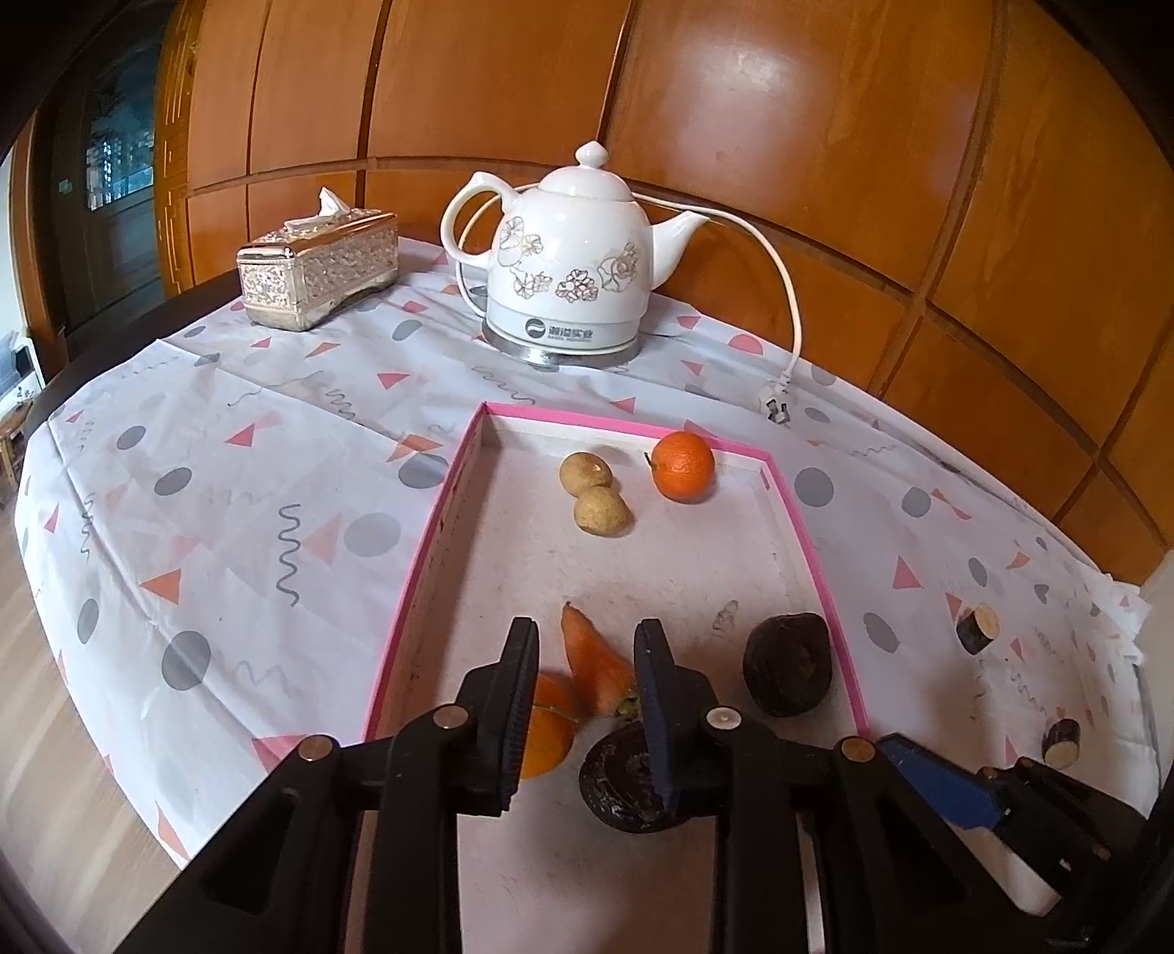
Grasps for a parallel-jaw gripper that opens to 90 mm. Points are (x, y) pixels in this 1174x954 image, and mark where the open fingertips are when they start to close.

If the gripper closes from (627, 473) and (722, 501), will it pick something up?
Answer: Yes

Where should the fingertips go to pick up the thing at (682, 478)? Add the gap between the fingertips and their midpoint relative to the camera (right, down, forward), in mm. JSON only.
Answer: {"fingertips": [[634, 475], [715, 488]], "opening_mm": 51, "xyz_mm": [55, -17, 262]}

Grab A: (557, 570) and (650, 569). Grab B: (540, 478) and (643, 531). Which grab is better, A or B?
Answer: B

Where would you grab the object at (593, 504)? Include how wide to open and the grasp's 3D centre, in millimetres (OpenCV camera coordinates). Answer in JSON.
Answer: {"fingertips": [[547, 509], [631, 498]], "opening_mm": 49, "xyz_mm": [5, -4, 242]}

